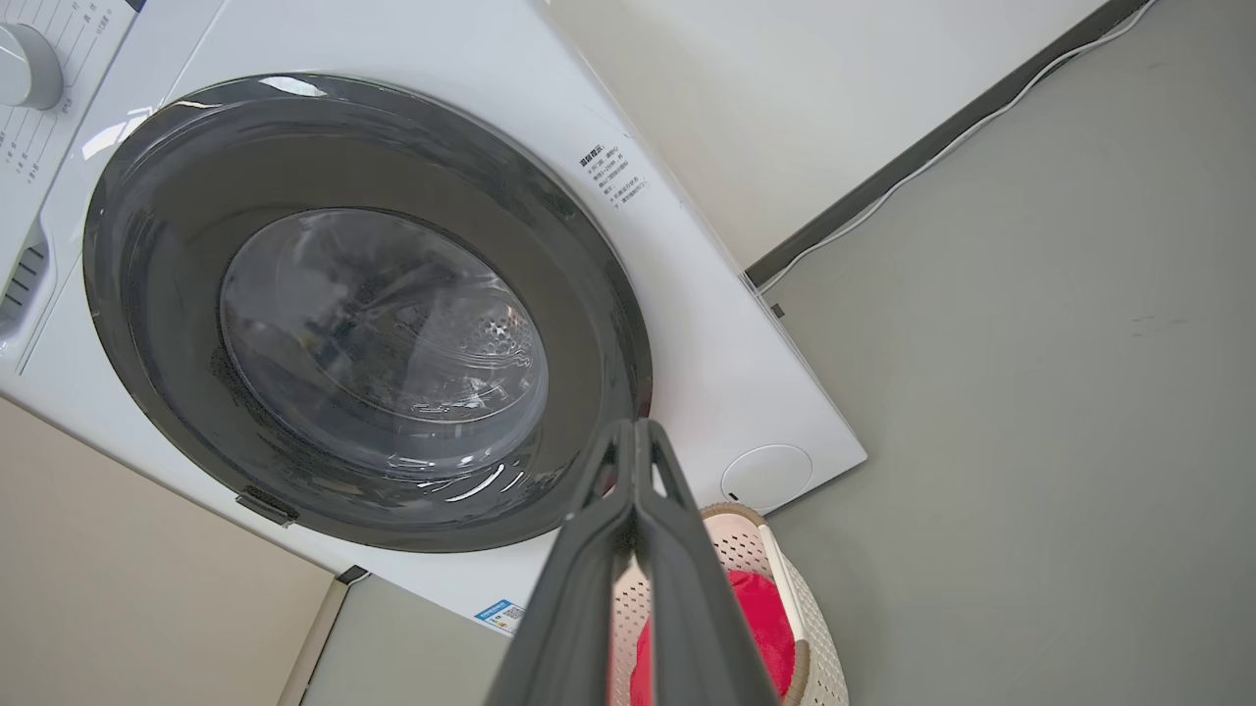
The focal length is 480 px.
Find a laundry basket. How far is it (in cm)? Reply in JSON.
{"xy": [743, 540], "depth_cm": 53.3}
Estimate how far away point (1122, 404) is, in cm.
45.5
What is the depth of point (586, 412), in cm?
47.5
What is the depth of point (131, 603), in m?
0.891
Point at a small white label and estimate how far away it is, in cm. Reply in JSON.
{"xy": [608, 168], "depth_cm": 38.8}
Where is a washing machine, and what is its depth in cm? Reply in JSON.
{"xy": [373, 268], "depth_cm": 43.1}
